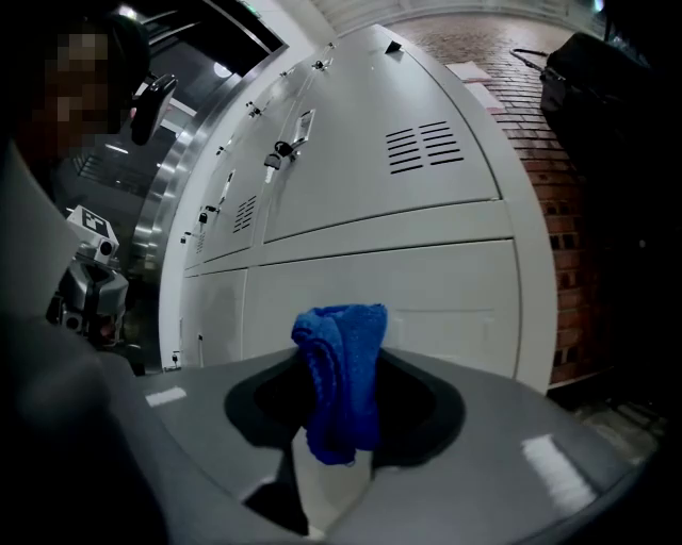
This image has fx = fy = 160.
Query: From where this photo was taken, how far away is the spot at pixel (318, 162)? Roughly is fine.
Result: Depth: 18 cm.
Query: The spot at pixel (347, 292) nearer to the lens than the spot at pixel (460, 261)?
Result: no
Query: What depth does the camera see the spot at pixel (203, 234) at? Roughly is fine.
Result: 41 cm, roughly.
